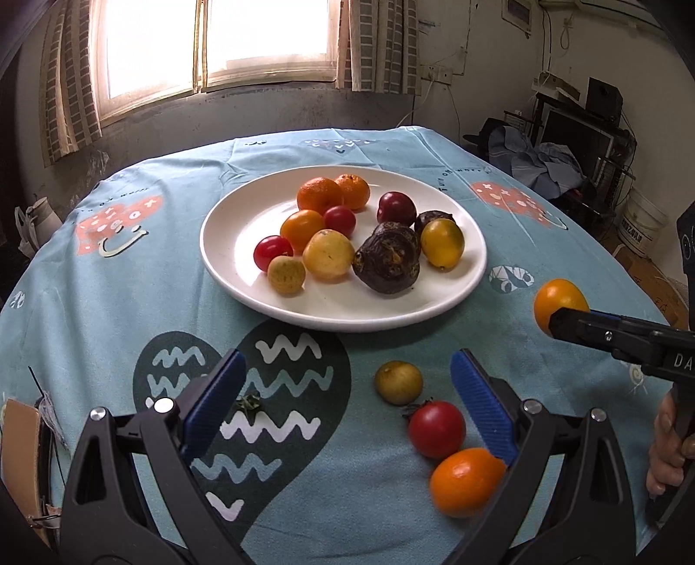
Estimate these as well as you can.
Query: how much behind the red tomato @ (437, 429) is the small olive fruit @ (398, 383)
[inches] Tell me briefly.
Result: About 1.0 in further away.
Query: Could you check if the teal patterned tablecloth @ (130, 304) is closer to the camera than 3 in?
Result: No
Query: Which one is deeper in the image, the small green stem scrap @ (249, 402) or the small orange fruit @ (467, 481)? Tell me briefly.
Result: The farther one is the small green stem scrap.
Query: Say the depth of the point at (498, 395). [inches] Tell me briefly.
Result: About 2.9 in.
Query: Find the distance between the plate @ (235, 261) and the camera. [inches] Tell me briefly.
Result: Looks like 8.3 in.
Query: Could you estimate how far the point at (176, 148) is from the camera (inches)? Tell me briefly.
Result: Looks like 33.1 in.
